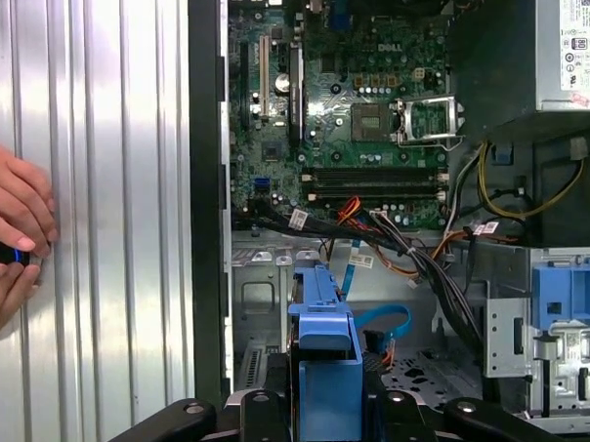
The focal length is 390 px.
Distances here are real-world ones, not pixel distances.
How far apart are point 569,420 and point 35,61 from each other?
616 millimetres

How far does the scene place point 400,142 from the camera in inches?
16.82

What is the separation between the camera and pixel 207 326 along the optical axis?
26.9 centimetres

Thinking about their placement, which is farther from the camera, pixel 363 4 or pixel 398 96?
pixel 398 96

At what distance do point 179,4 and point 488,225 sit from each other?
0.409 m

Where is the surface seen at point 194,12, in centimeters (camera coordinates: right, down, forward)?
(-6.8, -14.3, 26.4)

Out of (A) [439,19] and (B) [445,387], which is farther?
(A) [439,19]

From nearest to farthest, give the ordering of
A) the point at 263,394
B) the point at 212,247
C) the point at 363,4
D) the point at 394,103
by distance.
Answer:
the point at 263,394, the point at 212,247, the point at 363,4, the point at 394,103

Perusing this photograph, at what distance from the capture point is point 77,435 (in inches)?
17.33

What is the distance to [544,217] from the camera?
42.4 cm

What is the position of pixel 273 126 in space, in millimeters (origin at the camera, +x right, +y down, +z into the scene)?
(-24, -104, 425)

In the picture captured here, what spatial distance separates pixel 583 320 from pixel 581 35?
0.218 meters

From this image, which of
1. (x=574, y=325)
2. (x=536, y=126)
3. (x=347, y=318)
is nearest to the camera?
(x=347, y=318)

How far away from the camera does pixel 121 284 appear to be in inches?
17.32

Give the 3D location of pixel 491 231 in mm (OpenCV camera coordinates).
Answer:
(178, 10, 348)

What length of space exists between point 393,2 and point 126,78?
0.297m

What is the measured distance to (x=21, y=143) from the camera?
43.4 cm

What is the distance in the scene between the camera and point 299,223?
35.6cm

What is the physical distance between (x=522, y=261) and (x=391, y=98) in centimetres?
22.3

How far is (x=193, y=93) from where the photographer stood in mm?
266

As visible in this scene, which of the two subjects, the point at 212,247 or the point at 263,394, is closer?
the point at 263,394

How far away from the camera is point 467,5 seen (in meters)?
0.394

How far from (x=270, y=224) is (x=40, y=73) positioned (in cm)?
31.8
